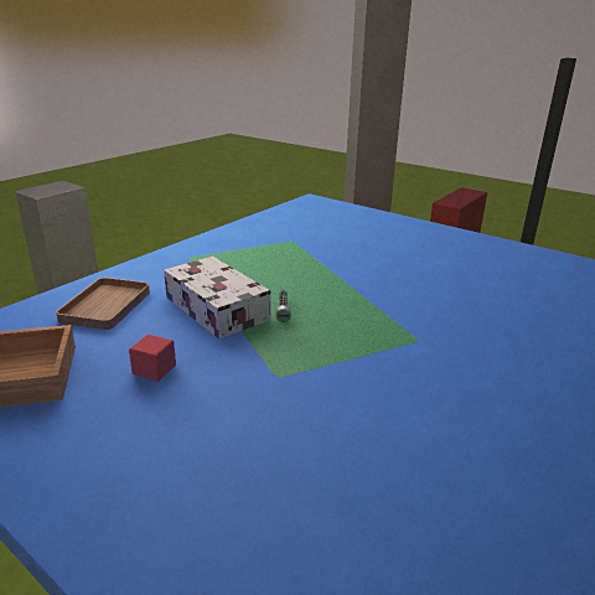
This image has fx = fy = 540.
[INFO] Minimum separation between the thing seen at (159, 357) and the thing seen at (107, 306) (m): 0.106 m
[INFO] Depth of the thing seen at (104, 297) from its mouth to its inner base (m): 0.012 m
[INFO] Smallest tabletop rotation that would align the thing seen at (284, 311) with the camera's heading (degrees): 2°
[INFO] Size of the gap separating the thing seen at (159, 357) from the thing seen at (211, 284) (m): 0.080 m
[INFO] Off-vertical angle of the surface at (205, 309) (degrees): 1°
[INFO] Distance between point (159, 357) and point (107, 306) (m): 0.222 m
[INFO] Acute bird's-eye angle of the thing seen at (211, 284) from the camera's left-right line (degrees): 51°
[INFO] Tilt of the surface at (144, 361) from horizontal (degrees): 90°
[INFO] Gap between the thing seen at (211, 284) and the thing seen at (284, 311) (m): 0.007 m
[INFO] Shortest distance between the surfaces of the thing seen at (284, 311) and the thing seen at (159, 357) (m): 0.170 m
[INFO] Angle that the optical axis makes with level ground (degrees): 27°
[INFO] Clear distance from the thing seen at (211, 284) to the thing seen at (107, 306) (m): 0.033 m
